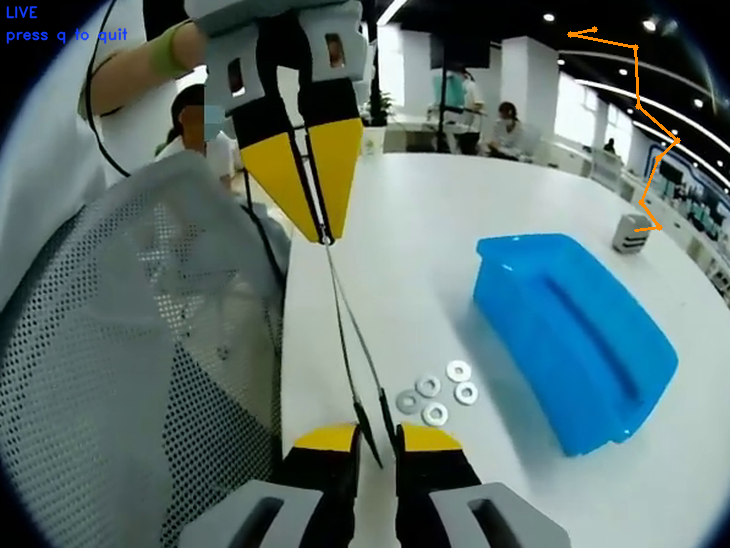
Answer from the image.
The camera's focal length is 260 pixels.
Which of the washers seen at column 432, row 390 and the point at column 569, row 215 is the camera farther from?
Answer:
the point at column 569, row 215
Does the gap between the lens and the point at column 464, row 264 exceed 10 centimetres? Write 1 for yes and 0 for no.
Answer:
1
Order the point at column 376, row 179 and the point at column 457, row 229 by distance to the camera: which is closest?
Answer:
the point at column 457, row 229
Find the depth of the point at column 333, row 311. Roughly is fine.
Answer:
20 centimetres
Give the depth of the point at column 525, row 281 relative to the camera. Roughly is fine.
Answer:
21 centimetres
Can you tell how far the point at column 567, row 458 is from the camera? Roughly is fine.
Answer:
9 centimetres
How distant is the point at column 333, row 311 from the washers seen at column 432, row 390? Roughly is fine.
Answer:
10 centimetres
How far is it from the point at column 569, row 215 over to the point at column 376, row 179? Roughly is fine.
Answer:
38 centimetres
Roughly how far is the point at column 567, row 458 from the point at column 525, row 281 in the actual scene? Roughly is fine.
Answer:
16 centimetres
